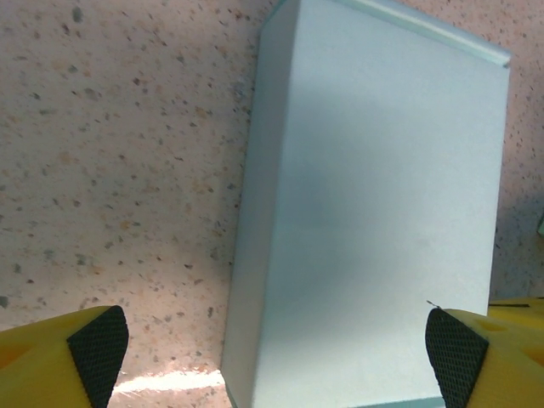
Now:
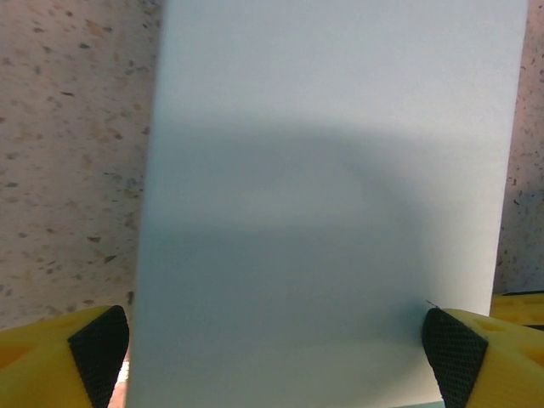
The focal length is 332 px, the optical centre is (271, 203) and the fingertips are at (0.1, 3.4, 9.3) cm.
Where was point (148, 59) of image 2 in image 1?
[235, 133]
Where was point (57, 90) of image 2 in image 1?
[172, 156]
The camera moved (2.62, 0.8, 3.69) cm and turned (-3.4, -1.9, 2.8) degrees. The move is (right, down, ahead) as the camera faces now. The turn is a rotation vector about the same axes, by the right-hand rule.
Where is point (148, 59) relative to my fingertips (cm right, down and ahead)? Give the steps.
Match in image 1: (235, 133)
Lens distortion: small
With the camera's turn undone = (235, 133) rotated by (3.4, 1.9, -2.8) degrees = (242, 114)
Parallax in x = 242 - 148 = 94 px
Pixels from centre = 242 - 271 = -29 px
Depth = (focal length * move right - pixels from centre * move ahead) / parallax = (332 * 2.62 - (-29) * 3.69) / 94 = (869.84 - (-107.01)) / 94 = 976.85 / 94 = 10.4 cm
Right of the camera = (x - centre x) * depth / focal length = (148 - 271) * 10.4 / 332 = -3.9 cm
Down from the camera = (y - centre y) * depth / focal length = (59 - 203) * 10.4 / 332 = -4.5 cm
Offset = (right, down, depth) - fingertips = (-3.9, -4.5, 10.4) - (0.1, 3.4, 9.3) = (-4.0, -7.9, 1.1) cm
Would the fingertips close on that exact spot? no
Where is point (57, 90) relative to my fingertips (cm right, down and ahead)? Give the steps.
Match in image 1: (172, 156)
Lens distortion: small
With the camera's turn undone = (172, 156) rotated by (3.4, 1.9, -2.8) degrees = (180, 141)
Parallax in x = 180 - 57 = 123 px
Pixels from centre = 180 - 271 = -91 px
Depth = (focal length * move right - pixels from centre * move ahead) / parallax = (332 * 2.62 - (-91) * 3.69) / 123 = (869.84 - (-335.79)) / 123 = 1205.63 / 123 = 9.8 cm
Right of the camera = (x - centre x) * depth / focal length = (57 - 271) * 9.8 / 332 = -6.3 cm
Down from the camera = (y - centre y) * depth / focal length = (90 - 203) * 9.8 / 332 = -3.3 cm
Offset = (right, down, depth) - fingertips = (-6.3, -3.3, 9.8) - (0.1, 3.4, 9.3) = (-6.4, -6.7, 0.5) cm
Would the fingertips close on that exact spot? no
